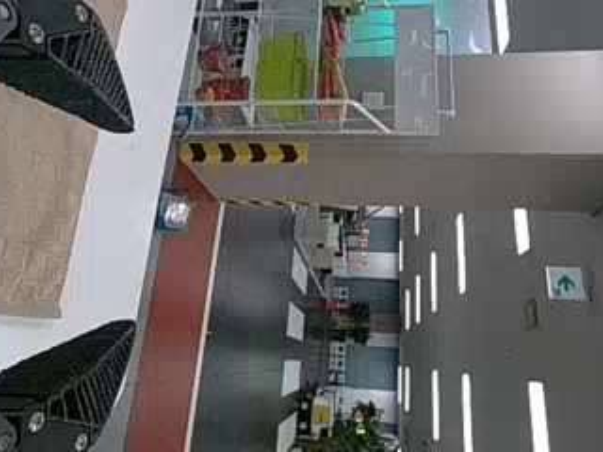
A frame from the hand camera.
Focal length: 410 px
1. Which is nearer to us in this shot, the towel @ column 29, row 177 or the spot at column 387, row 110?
towel @ column 29, row 177
